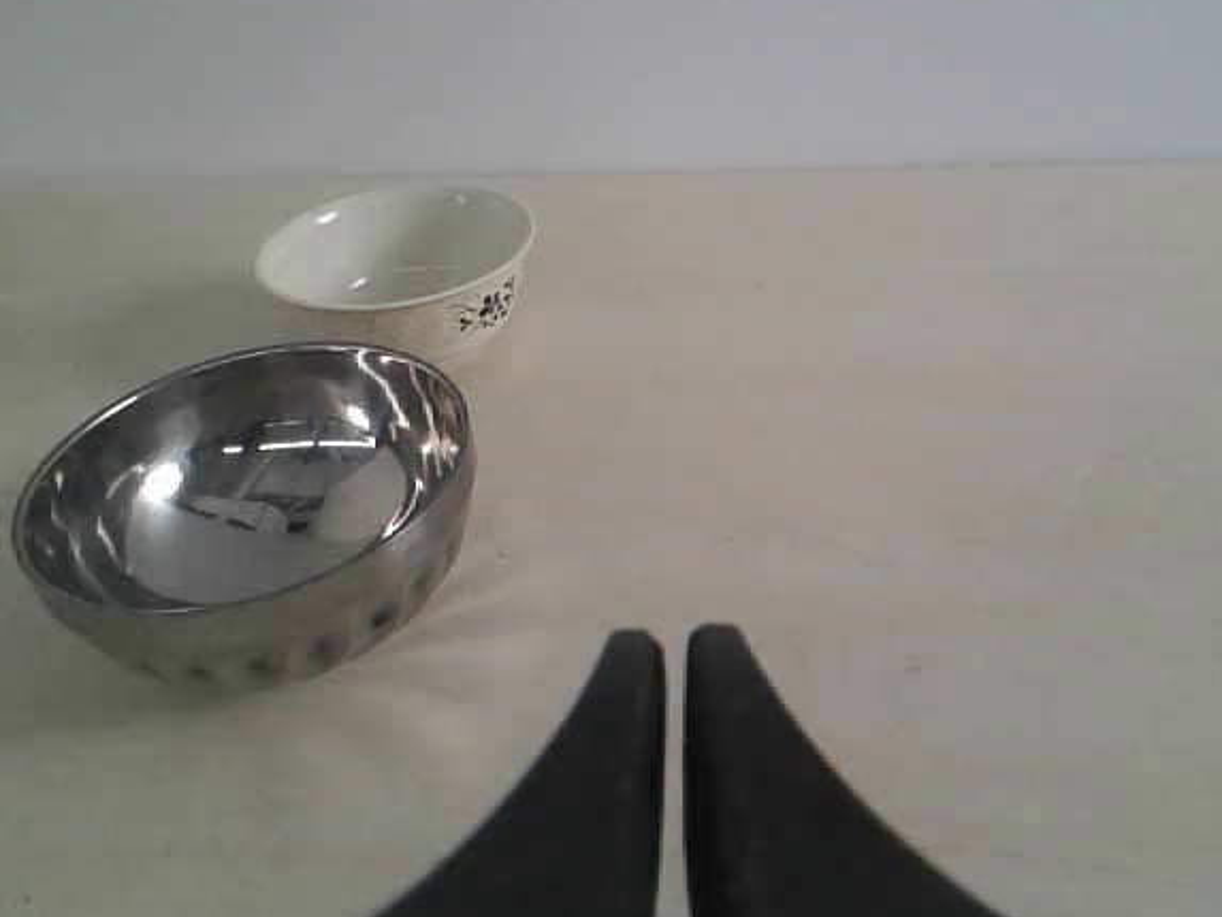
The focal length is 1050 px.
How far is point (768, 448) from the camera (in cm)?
43.5
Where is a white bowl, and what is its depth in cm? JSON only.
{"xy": [395, 267], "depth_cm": 55.3}
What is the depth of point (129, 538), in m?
0.344
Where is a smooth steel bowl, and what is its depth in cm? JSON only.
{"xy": [252, 517], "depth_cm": 36.4}
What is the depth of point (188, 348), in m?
0.522
